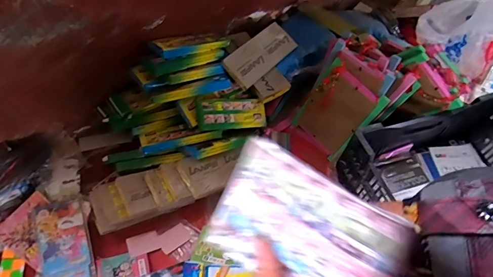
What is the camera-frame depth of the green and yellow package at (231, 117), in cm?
83.4
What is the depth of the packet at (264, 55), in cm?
87.9
